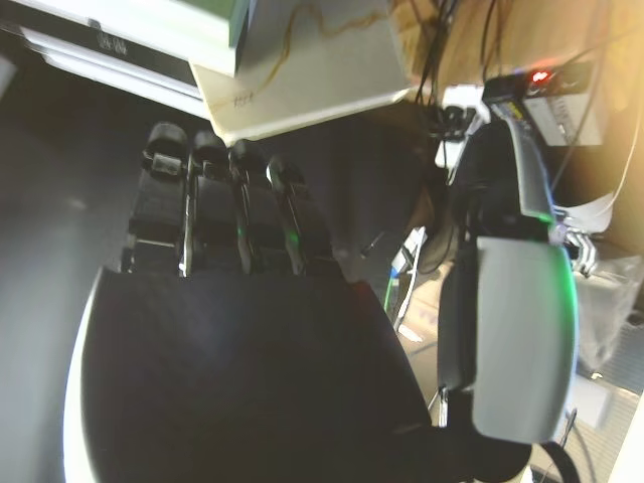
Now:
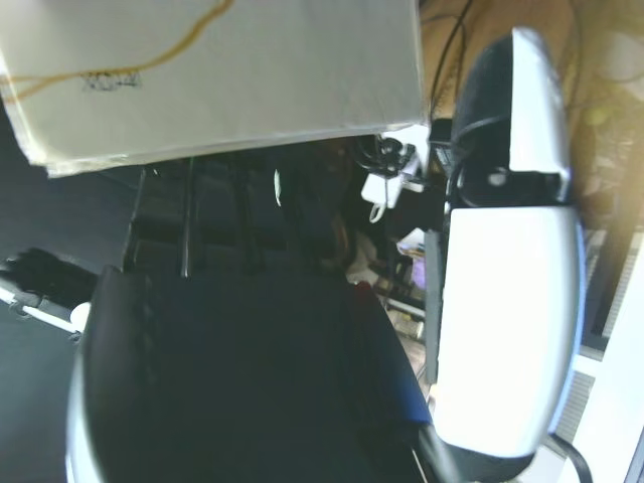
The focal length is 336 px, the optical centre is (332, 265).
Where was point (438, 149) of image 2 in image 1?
[493, 106]
